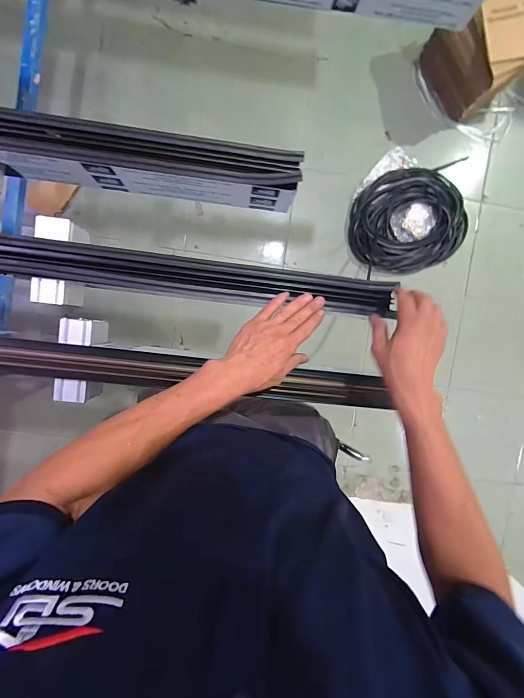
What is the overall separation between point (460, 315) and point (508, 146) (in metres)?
0.832

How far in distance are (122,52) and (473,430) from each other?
213.4 centimetres

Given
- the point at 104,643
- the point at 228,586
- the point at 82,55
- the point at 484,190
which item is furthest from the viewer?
the point at 484,190

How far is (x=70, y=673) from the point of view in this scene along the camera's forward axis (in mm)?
159

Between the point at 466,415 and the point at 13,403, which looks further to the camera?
the point at 466,415

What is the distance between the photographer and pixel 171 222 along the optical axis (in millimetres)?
1380

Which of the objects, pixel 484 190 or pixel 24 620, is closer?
pixel 24 620

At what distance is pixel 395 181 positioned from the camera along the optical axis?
1363 millimetres

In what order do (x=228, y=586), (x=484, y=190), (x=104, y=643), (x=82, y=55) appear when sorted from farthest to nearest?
1. (x=484, y=190)
2. (x=82, y=55)
3. (x=228, y=586)
4. (x=104, y=643)

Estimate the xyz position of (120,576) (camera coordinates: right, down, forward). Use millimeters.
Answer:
(-86, 137, 206)

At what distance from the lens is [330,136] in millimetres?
1532

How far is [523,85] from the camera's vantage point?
145.0cm

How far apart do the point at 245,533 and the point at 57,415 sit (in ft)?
4.908

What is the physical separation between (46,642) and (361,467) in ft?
4.980

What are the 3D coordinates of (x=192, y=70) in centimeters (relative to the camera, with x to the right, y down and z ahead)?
(-28.7, -115.1, 141.9)

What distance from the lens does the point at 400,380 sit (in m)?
0.421

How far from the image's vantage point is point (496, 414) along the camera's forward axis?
4.997 ft

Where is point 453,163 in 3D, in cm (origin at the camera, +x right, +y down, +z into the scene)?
(84.3, -81.6, 151.6)

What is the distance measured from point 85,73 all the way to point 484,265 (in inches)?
69.78

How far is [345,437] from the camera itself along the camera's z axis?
1485mm

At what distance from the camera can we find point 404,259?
4.598ft

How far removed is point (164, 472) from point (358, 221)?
1329 mm

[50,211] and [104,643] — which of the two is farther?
[50,211]
